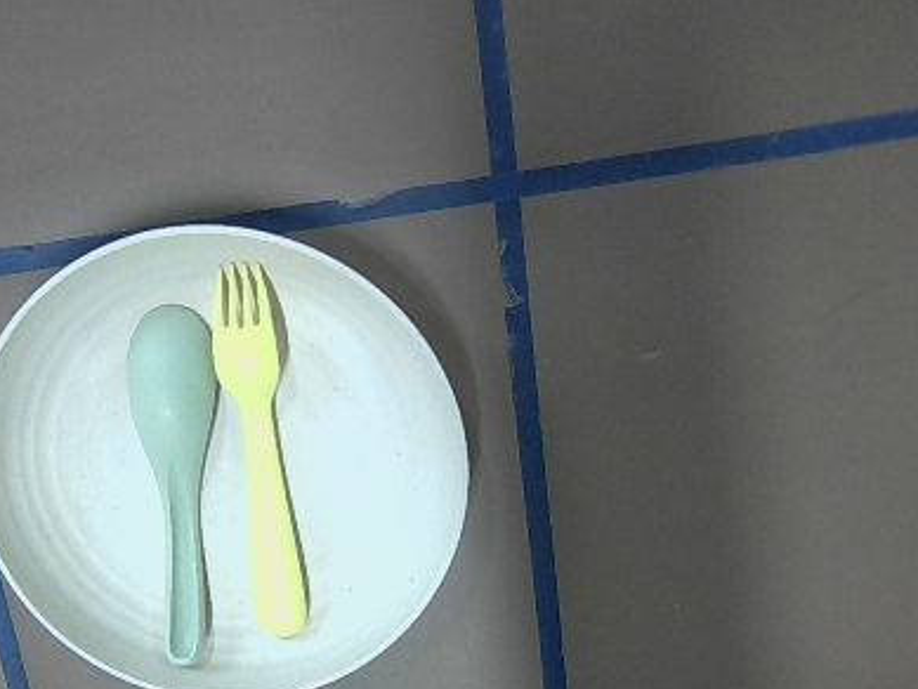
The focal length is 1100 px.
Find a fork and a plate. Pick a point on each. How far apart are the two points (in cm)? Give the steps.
Fork: pixel (267, 475), depth ≈ 45.0 cm
Plate: pixel (86, 546), depth ≈ 47.3 cm
Offset across the image ≈ 8.5 cm
Depth offset = 47.3 - 45.0 = 2.3 cm
Distance = √(offset across the image² + depth offset²) = √(8.5² + 2.3²) = 8.8 cm
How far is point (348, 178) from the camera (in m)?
0.426
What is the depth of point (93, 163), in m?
0.428
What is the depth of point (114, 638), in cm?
47.3
